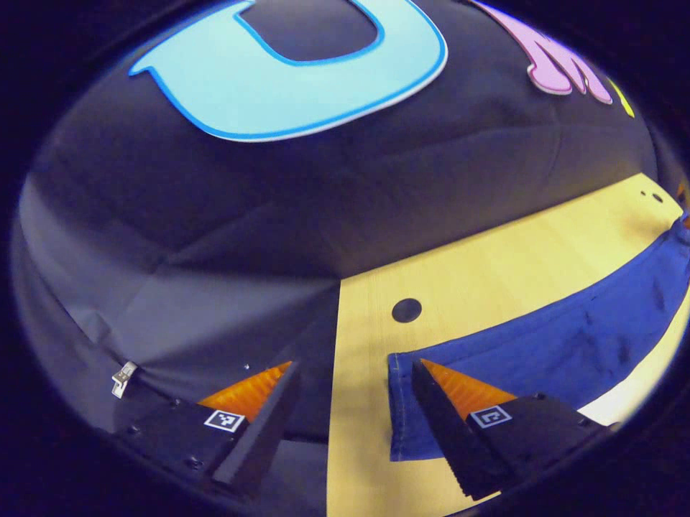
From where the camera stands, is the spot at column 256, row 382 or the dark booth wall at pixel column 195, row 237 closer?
Going with the spot at column 256, row 382.
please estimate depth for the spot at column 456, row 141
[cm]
I'd estimate 21.6 cm.
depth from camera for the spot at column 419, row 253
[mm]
458 mm from the camera.
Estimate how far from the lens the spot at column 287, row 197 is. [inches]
It's about 10.5 in away.
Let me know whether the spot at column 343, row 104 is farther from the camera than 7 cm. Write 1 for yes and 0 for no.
1
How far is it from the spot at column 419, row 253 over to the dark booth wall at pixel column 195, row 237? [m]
About 0.412 m, straight-line.
